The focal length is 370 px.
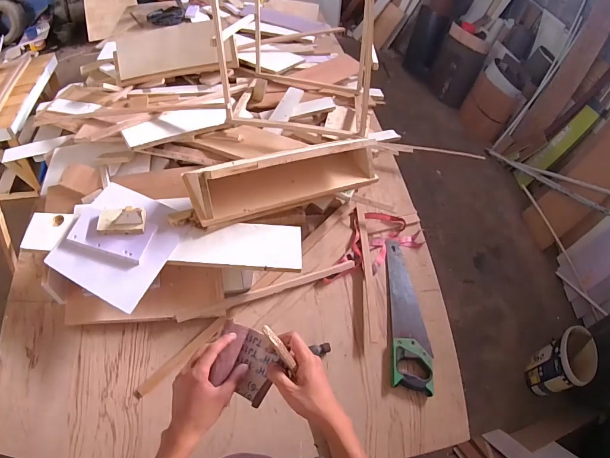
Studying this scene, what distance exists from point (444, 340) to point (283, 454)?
50.4 cm

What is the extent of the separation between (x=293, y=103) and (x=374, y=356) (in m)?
0.829

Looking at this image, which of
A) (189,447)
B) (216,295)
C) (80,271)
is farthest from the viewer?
(216,295)

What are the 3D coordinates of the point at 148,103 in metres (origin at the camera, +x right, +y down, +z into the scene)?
(-0.541, -0.460, 1.168)

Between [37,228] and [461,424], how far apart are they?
1.199m

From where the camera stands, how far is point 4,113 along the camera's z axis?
1.345 metres

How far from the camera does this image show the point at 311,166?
96.2 cm

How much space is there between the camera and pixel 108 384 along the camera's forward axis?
2.267 ft

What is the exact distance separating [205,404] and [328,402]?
6.55 inches

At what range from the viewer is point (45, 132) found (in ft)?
3.581

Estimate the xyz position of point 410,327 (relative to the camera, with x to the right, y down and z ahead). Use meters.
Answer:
(0.283, 0.249, 0.905)

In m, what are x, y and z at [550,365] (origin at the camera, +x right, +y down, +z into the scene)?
(1.354, 0.679, 1.522)

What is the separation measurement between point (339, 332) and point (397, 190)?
52.8 centimetres

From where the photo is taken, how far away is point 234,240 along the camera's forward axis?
80.8cm

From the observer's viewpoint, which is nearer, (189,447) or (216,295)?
(189,447)

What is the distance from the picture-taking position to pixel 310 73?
138.7 centimetres

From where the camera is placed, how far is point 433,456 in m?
1.388

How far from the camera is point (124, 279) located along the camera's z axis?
2.311 ft

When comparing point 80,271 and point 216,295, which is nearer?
point 80,271

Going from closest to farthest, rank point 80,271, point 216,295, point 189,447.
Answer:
point 189,447, point 80,271, point 216,295

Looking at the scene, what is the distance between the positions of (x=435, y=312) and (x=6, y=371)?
3.768ft

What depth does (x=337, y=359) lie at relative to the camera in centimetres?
83.7
